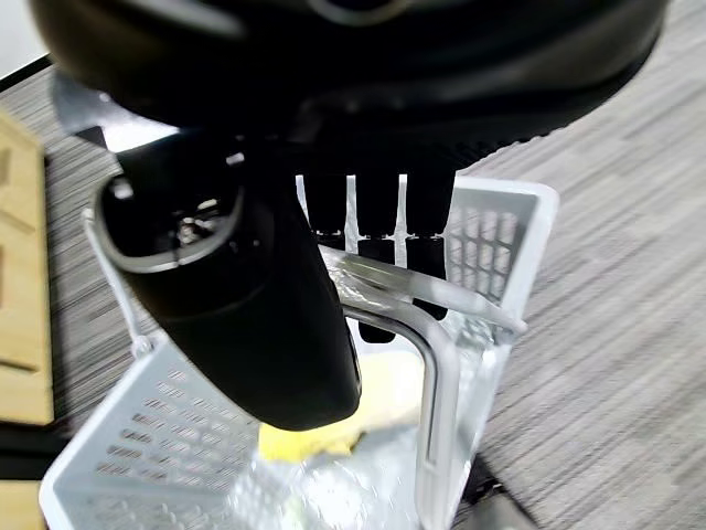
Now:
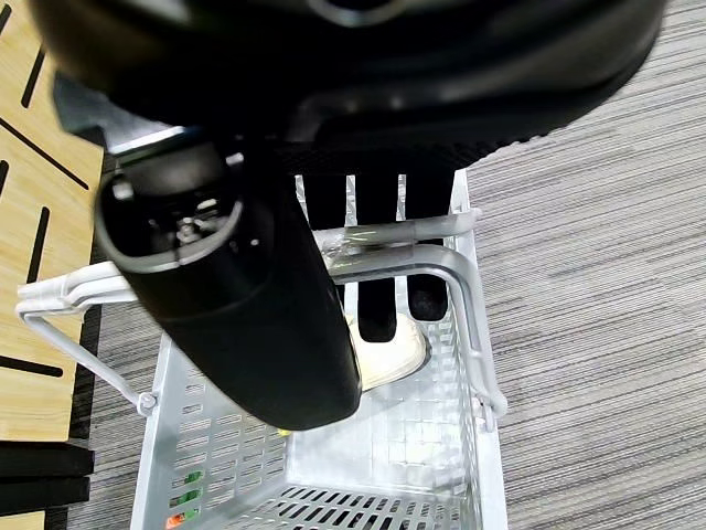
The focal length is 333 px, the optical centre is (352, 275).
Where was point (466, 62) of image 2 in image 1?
on the gripper
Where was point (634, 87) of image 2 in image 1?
hidden
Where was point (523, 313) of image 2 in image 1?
hidden
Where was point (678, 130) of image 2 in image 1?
hidden
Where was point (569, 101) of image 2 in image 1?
on the gripper
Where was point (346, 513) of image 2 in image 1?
hidden
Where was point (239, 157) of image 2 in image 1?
on the gripper
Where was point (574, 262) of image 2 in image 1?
hidden
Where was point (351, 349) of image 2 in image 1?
on the gripper
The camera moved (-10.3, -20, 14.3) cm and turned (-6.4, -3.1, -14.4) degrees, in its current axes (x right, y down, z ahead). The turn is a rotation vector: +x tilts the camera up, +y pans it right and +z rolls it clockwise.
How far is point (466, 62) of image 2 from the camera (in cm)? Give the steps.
In image 1: it moves with the camera, so can't triangulate
Estimated depth ≈ 4.0 cm
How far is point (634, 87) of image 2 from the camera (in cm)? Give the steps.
In image 1: hidden, so can't triangulate
Estimated depth ≈ 82.2 cm
